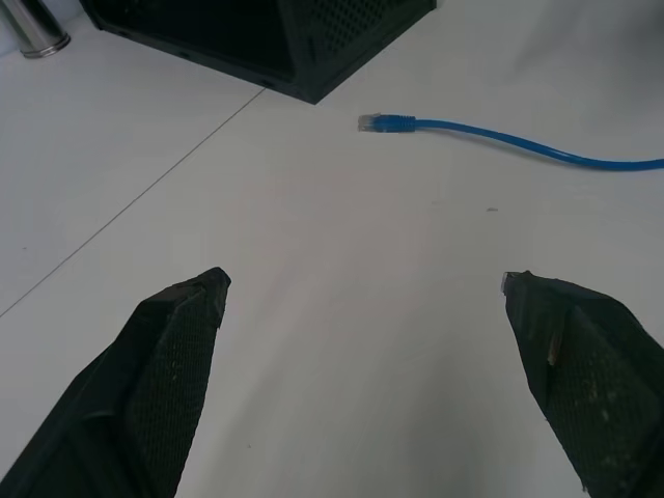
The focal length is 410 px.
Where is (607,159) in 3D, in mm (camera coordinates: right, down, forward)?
(164, -55, 240)

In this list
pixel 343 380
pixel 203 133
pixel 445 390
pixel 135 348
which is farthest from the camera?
pixel 203 133

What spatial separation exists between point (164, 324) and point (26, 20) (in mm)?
581

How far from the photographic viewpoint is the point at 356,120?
0.307 m

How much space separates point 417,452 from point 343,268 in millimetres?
102

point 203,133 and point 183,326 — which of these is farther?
point 203,133

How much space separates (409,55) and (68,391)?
366mm

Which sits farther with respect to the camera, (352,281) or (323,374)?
(352,281)

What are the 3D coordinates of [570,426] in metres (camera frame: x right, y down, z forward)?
(0.043, 0.032, 0.073)

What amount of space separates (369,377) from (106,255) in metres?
0.186

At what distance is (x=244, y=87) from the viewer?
0.363m

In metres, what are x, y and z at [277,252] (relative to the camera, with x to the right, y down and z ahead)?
(-0.031, 0.001, 0.236)

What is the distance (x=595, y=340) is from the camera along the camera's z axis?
0.067 meters

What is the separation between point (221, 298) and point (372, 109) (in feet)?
0.822

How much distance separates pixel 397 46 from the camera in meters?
0.367

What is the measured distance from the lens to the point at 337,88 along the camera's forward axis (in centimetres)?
33.9

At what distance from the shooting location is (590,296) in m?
0.075

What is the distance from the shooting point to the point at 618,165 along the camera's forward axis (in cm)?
23.2

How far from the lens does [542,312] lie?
8.3 centimetres

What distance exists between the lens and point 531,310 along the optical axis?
0.088m

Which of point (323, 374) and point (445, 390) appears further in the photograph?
point (323, 374)

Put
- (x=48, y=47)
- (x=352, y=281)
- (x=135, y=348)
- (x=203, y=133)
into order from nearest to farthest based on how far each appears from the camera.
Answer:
(x=135, y=348) → (x=352, y=281) → (x=203, y=133) → (x=48, y=47)

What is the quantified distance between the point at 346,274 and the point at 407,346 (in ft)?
0.181
